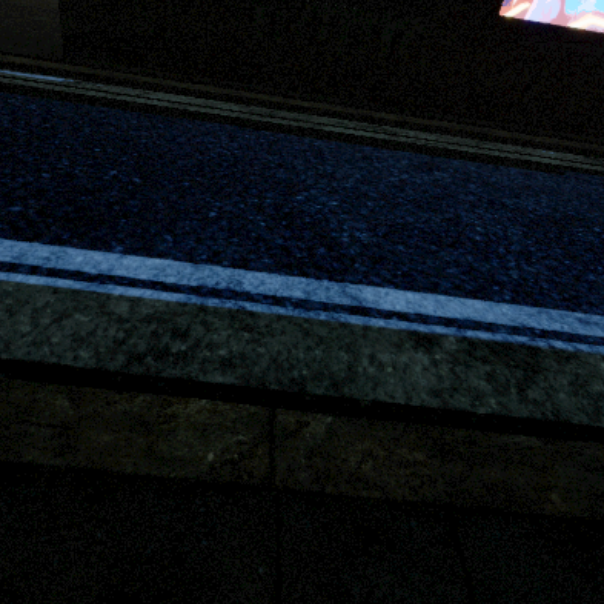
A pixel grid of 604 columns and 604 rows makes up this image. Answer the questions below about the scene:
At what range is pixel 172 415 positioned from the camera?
1272mm

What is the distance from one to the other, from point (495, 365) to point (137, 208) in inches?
70.3

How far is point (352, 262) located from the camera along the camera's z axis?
91.2 inches

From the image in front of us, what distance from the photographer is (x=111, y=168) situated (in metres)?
2.88

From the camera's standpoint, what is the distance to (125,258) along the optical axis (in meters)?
2.00

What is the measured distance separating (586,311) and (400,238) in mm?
919

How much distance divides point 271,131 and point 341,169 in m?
0.95

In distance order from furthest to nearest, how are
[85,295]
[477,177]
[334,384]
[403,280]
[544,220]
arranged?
[477,177] > [544,220] > [403,280] > [85,295] > [334,384]

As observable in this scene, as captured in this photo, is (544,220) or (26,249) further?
(544,220)

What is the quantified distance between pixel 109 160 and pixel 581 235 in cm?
288

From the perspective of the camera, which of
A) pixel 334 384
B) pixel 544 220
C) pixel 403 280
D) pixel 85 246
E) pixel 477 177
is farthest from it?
pixel 477 177

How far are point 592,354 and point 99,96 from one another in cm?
421

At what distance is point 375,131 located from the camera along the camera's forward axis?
15.7 feet

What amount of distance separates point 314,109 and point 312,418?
4.48 m

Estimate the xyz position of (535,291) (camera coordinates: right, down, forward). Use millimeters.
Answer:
(1076, -36, 2359)

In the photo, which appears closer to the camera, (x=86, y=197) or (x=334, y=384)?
(x=334, y=384)

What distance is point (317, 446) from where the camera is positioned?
1266 millimetres

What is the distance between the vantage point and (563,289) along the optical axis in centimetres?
242

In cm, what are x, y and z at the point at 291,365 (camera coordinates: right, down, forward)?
(-4, 21, 161)

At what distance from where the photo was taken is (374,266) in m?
2.31

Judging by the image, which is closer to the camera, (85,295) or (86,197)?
(85,295)

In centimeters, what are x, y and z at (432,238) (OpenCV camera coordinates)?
(69, -32, 272)

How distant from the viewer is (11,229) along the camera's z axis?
2.06 metres
